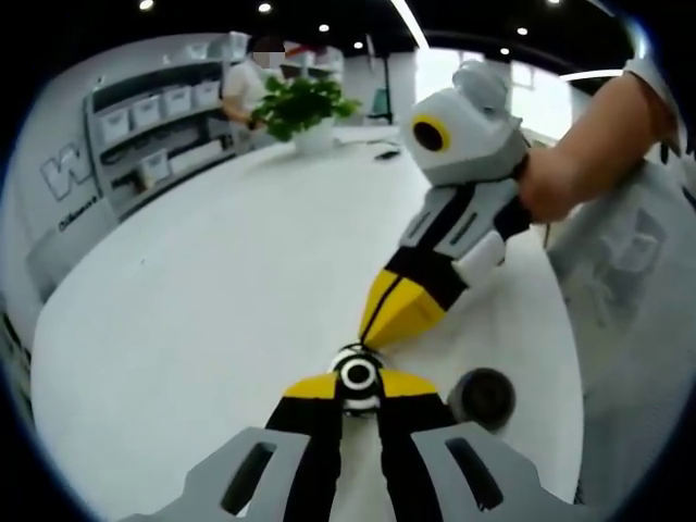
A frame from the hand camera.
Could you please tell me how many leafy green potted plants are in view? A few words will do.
One potted plant
From this vantage point, how far off is the spot located at 357,372 (mm)?
Around 126 millimeters
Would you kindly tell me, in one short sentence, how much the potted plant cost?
I'm afraid the photo can't tell me what the plant cost.
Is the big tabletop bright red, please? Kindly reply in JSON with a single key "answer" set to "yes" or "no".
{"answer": "no"}
Can you estimate how far the surface at 162,306 is from the spot located at 357,372 (mm)?
Around 233 millimeters
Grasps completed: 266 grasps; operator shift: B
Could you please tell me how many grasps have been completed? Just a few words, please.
266 grasps
